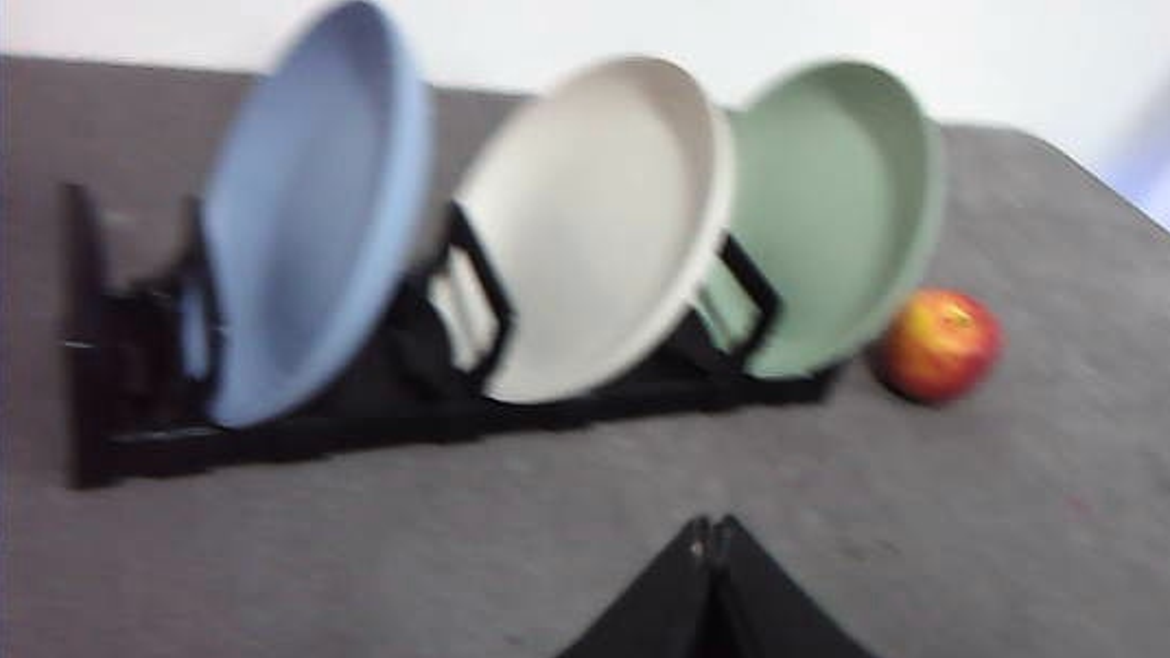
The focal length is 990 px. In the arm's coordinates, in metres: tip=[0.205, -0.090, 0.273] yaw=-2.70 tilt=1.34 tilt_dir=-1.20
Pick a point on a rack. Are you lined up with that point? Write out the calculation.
Rack: at (127, 414)
Going straight down, the gripper lands: below the image
Offset right in the image ≈ -0.192 m
Offset up in the image ≈ 0.246 m
Image right, in the arm's axes = (cos(yaw), sin(yaw)) = (cos(-2.70), sin(-2.70)) = (-0.904, -0.427)
Image up, in the arm's axes = (-sin(yaw), cos(yaw)) = (0.427, -0.904)
Move = offset right * image right + offset up * image up = -0.192 * (-0.904, -0.427) + 0.246 * (0.427, -0.904) = (0.279, -0.140) m
Goal = tip + move = (0.205, -0.090) + (0.279, -0.140) = (0.484, -0.230) m
Distance to move = sqrt(0.279^2 + (-0.140)^2) = 0.312 m
Lined up (within 0.02 m)? 0.312 >= 0.02, so no
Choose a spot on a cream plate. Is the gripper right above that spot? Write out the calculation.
Cream plate: at (593, 224)
Going straight down, the gripper lands: below the image
Offset right in the image ≈ -0.018 m
Offset up in the image ≈ 0.389 m
Image right, in the arm's axes = (cos(yaw), sin(yaw)) = (cos(-2.70), sin(-2.70)) = (-0.904, -0.427)
Image up, in the arm's axes = (-sin(yaw), cos(yaw)) = (0.427, -0.904)
Move = offset right * image right + offset up * image up = -0.018 * (-0.904, -0.427) + 0.389 * (0.427, -0.904) = (0.182, -0.344) m
Goal = tip + move = (0.205, -0.090) + (0.182, -0.344) = (0.387, -0.434) m
Distance to move = sqrt(0.182^2 + (-0.344)^2) = 0.389 m
Lined up (within 0.02 m)? 0.389 >= 0.02, so no
